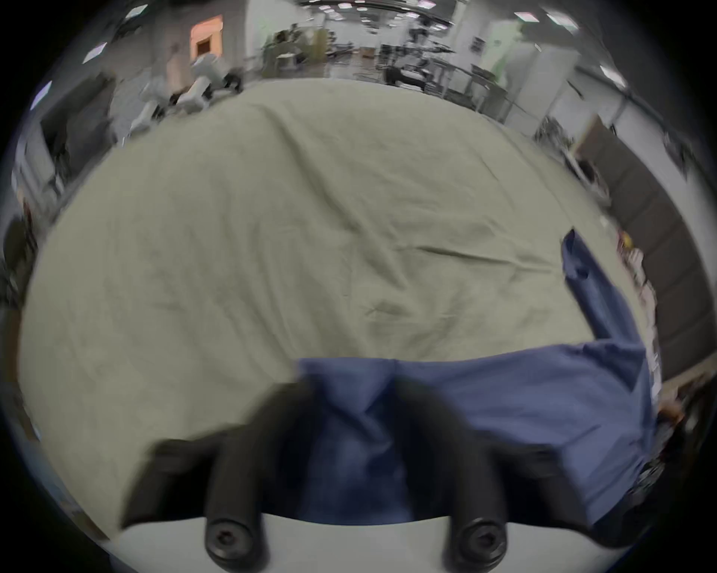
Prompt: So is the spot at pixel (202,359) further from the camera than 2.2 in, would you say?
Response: yep

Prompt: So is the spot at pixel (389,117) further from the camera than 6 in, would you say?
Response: yep

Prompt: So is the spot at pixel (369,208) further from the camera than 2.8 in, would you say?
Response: yep

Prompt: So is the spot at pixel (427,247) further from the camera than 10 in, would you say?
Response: nope

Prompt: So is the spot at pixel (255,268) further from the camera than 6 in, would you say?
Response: nope

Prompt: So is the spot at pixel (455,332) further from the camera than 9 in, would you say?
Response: nope

